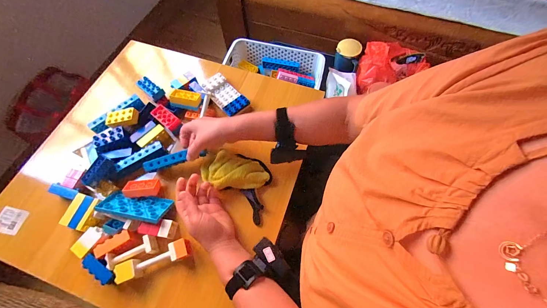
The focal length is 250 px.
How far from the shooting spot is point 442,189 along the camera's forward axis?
0.193 meters

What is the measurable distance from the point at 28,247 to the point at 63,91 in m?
0.753

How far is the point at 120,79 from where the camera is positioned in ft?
4.514

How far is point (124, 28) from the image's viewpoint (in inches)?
58.91

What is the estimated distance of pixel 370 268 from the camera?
217 millimetres

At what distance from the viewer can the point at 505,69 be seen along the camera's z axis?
199 mm

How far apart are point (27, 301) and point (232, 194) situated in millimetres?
641

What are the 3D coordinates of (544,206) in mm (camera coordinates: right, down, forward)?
(165, 32, 147)

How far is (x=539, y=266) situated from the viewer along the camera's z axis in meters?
0.139

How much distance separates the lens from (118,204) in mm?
494

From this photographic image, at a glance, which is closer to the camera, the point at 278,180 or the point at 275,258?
the point at 275,258

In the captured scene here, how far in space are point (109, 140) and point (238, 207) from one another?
0.320 m

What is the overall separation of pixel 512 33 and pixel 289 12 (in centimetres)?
69.8

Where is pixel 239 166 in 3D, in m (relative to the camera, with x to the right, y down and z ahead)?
(-0.070, 0.025, 0.508)

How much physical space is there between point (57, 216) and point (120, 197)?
0.487 feet

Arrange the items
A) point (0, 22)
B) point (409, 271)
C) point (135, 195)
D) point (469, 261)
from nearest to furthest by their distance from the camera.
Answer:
1. point (469, 261)
2. point (409, 271)
3. point (135, 195)
4. point (0, 22)

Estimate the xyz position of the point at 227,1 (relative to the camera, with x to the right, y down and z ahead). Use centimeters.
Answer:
(-17.0, -56.6, 91.0)

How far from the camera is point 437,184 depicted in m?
0.198

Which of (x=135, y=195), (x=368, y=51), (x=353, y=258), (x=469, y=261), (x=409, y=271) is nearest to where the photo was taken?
(x=469, y=261)

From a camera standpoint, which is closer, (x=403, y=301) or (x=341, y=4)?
(x=403, y=301)

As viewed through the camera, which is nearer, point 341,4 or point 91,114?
point 341,4

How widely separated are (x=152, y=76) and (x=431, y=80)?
4.915ft

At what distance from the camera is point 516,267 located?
0.481 feet
